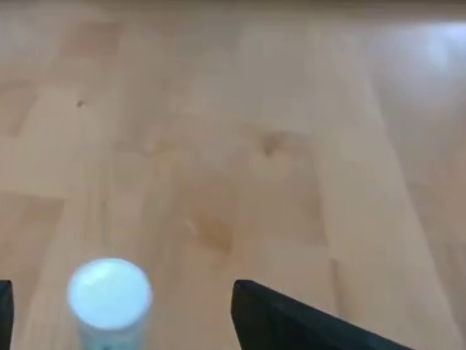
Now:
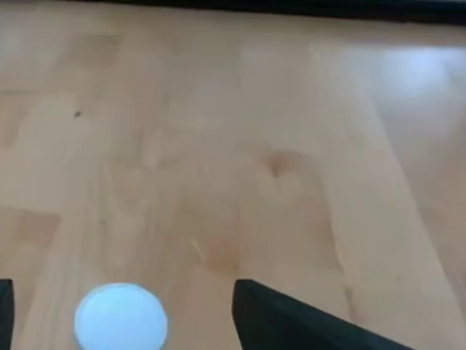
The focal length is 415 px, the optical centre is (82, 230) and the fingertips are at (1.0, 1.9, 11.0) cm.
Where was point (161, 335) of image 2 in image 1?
[143, 301]
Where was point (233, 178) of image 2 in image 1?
[227, 159]
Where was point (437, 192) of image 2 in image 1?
[429, 168]
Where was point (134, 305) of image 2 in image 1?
[120, 276]
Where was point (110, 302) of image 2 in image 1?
[99, 273]
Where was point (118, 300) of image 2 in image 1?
[106, 272]
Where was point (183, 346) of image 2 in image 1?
[176, 317]
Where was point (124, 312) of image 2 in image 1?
[111, 282]
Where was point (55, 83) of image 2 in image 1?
[59, 73]
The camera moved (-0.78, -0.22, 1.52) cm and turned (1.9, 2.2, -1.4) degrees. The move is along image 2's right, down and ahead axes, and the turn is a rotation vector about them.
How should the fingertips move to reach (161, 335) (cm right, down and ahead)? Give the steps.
Match in image 1: (143, 301)
Lens distortion: small
Corrected for the turn = (143, 301) rotated by (-1.9, -2.2, 1.4) degrees = (125, 316)
Shift in x = 125 - 161 = -36 px
Pixels from centre = 125 - 82 = 43 px
Depth = (focal length * move right - pixels from centre * move ahead) / shift = (415 * (-0.78) - 43 * 1.52) / (-36) = (-323.7 - 65.36) / (-36) = -389.06 / (-36) = 10.8 cm
Right of the camera = (x - centre x) * depth / focal length = (161 - 82) * 10.8 / 415 = 2.1 cm
Down from the camera = (y - centre y) * depth / focal length = (335 - 230) * 10.8 / 415 = 2.7 cm
Offset = (right, down, depth) - fingertips = (2.1, 2.7, 10.8) - (1.0, 1.9, 11.0) = (1.1, 0.8, -0.2) cm
If I closed now, would that point be between the fingertips? yes
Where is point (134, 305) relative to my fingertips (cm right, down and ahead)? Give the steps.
Match in image 1: (120, 276)
Lens distortion: small
Corrected for the turn = (120, 276) rotated by (-1.9, -2.2, 1.4) degrees = (103, 291)
Shift in x = 103 - 134 = -31 px
Pixels from centre = 103 - 82 = 21 px
Depth = (focal length * move right - pixels from centre * move ahead) / shift = (415 * (-0.78) - 21 * 1.52) / (-31) = (-323.7 - 31.92) / (-31) = -355.62 / (-31) = 11.5 cm
Right of the camera = (x - centre x) * depth / focal length = (134 - 82) * 11.5 / 415 = 1.4 cm
Down from the camera = (y - centre y) * depth / focal length = (305 - 230) * 11.5 / 415 = 2.1 cm
Offset = (right, down, depth) - fingertips = (1.4, 2.1, 11.5) - (1.0, 1.9, 11.0) = (0.4, 0.2, 0.5) cm
If I closed now, would that point be between the fingertips? yes
